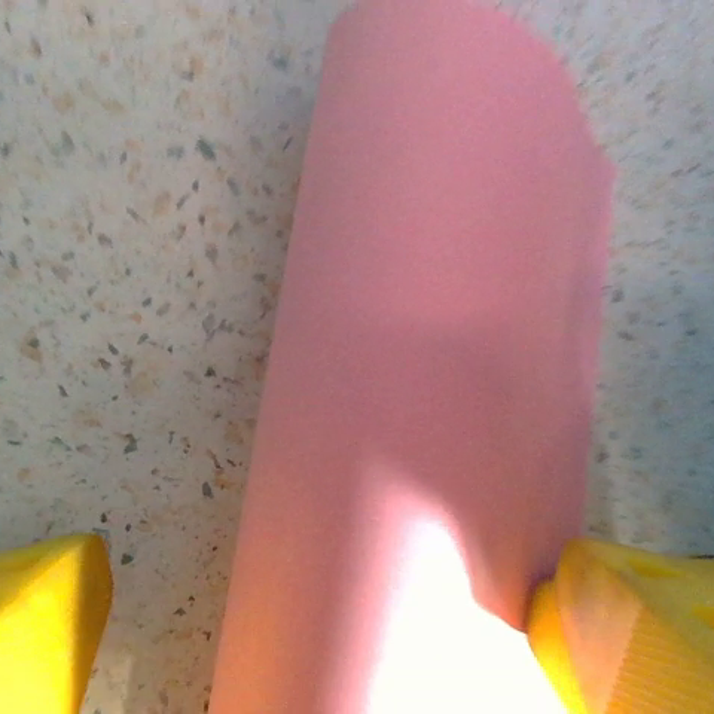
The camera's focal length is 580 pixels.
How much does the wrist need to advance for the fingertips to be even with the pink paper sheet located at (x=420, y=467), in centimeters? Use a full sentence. In the pointing direction, the distance still to close between the jaws and the pink paper sheet located at (x=420, y=467) is 2.0 centimeters.
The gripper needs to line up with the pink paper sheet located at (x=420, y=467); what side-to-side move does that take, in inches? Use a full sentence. Measured sideways from the fingers, the position of the pink paper sheet located at (x=420, y=467) is 0.7 inches to the right.
